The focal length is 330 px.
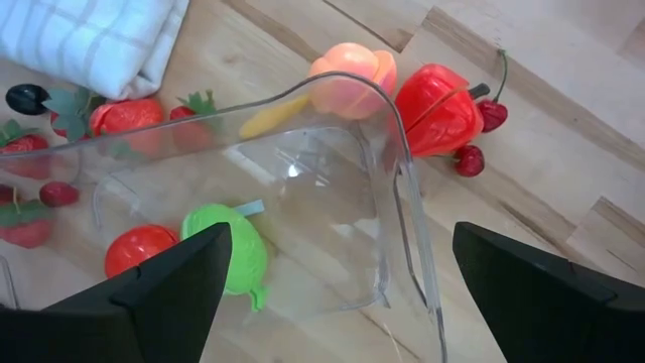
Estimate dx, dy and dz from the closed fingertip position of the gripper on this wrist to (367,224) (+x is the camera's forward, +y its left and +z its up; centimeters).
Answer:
(14.9, -2.6, -1.6)

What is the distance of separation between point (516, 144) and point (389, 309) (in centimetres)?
16.0

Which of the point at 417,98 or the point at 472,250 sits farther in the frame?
the point at 417,98

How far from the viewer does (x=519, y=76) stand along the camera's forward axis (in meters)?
0.243

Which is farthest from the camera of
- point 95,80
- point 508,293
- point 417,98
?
point 95,80

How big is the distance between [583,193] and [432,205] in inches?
4.41

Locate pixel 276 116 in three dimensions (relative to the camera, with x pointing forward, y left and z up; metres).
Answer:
(0.250, 0.034, 0.048)

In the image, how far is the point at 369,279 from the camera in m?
0.260

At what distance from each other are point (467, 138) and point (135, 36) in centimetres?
23.4

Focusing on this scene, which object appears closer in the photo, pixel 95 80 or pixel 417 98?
pixel 417 98

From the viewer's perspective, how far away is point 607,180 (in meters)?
0.243

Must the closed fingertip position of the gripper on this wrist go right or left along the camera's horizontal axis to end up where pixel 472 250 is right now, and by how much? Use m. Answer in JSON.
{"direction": "right", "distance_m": 0.035}

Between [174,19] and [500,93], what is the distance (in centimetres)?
24.8

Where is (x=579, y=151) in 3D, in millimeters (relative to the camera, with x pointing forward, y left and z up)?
(243, -194, 21)

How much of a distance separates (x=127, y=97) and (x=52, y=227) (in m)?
0.138

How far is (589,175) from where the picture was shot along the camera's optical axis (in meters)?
0.244

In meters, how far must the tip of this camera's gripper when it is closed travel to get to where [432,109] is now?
0.126

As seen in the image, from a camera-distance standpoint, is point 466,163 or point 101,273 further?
point 101,273

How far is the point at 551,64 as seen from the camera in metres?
0.241

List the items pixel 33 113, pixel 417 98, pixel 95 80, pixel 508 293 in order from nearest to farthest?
pixel 508 293 → pixel 417 98 → pixel 95 80 → pixel 33 113

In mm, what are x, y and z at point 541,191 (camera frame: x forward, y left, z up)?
(247, -167, -9)

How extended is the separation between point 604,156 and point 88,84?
1.258 feet

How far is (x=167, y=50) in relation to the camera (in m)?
0.253

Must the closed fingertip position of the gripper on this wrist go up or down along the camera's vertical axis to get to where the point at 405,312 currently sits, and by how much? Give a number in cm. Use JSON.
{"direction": "down", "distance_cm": 8.7}

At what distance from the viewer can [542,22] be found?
9.44 inches

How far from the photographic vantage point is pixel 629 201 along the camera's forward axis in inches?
9.55

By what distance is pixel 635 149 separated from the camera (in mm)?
240
